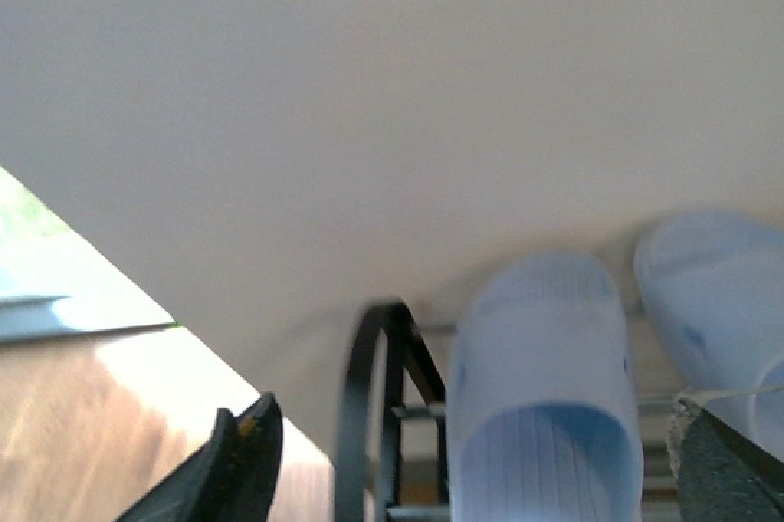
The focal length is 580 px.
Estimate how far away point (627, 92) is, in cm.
25.0
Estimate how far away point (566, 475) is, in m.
0.27
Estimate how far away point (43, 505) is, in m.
0.82
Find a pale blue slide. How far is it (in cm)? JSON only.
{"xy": [545, 458], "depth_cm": 27.3}
